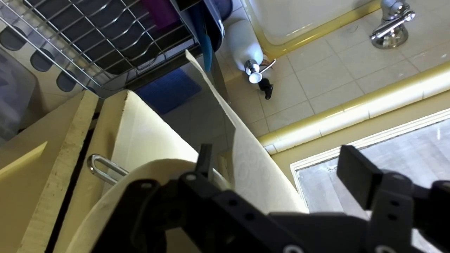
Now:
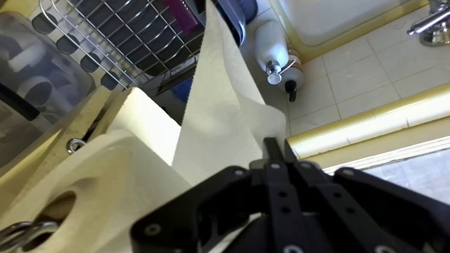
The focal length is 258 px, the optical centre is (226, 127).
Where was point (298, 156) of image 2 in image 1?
[275, 151]
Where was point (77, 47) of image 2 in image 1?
[25, 42]
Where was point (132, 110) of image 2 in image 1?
[132, 116]
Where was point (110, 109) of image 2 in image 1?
[102, 116]
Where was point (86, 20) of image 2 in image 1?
[33, 10]
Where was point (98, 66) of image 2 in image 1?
[52, 64]
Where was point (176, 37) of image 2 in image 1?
[145, 33]
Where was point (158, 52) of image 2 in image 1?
[125, 49]
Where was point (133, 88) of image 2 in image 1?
[129, 92]
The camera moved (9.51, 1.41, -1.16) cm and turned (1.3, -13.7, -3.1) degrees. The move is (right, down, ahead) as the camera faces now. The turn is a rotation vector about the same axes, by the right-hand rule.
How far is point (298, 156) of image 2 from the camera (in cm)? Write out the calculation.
Match in image 1: (275, 151)
Lens distortion: small
With the camera's turn undone = (275, 151) rotated by (-1.3, 13.7, 3.1) degrees = (342, 164)
Disparity in x = 342 - 298 = 44 px
Pixels from centre = 342 - 226 = 116 px
Depth = (focal length * move right - pixels from centre * move ahead) / disparity = (258 * 9.51 - 116 * (-1.16)) / 44 = (2453.58 - (-134.56)) / 44 = 2588.14 / 44 = 58.8 cm
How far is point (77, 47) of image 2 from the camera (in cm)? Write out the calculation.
Match in image 1: (25, 42)
Lens distortion: small
With the camera's turn undone = (25, 42) rotated by (-1.3, 13.7, 3.1) degrees = (115, 52)
Disparity in x = 115 - 77 = 38 px
Pixels from centre = 115 - 226 = -111 px
Depth = (focal length * move right - pixels from centre * move ahead) / disparity = (258 * 9.51 - (-111) * (-1.16)) / 38 = (2453.58 - 128.76) / 38 = 2324.82 / 38 = 61.2 cm
